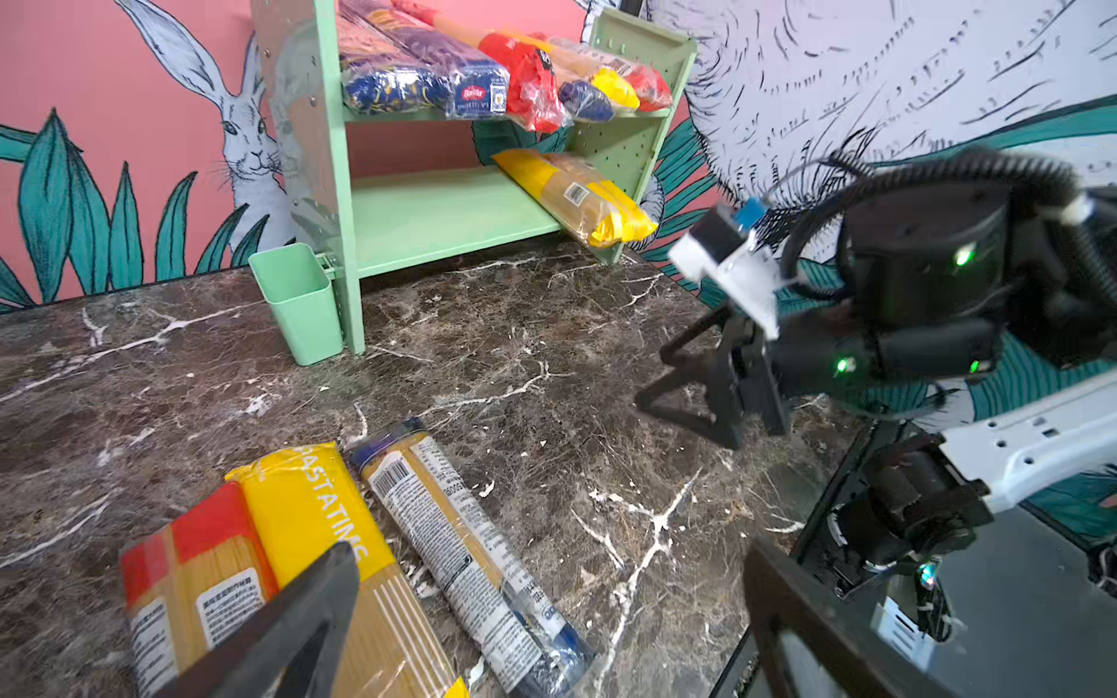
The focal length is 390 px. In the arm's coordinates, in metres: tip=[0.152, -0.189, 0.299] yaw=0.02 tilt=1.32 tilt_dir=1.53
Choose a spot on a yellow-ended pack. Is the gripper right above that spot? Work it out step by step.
Yellow-ended pack: at (308, 507)
Spot straight below the gripper: below the image
Gap right in the image: about -0.145 m
Gap up in the image: about 0.126 m
Image right, in the arm's axes = (cos(yaw), sin(yaw)) = (cos(0.02), sin(0.02)) = (1.000, 0.020)
Image up, in the arm's axes = (-sin(yaw), cos(yaw)) = (-0.020, 1.000)
Move = gap right * image right + gap up * image up = -0.145 * (1.000, 0.020) + 0.126 * (-0.020, 1.000) = (-0.148, 0.123) m
Goal = tip + move = (0.152, -0.189) + (-0.148, 0.123) = (0.004, -0.066) m
Length of the move = sqrt((-0.148)^2 + 0.123^2) = 0.192 m
Lined up (within 0.02 m)? 0.192 >= 0.02, so no
